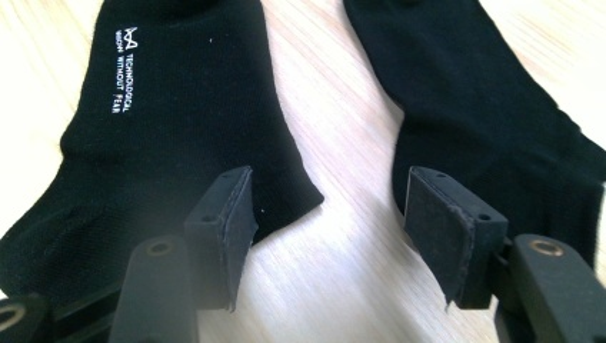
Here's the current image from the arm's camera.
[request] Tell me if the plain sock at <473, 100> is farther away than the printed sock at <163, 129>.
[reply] Yes.
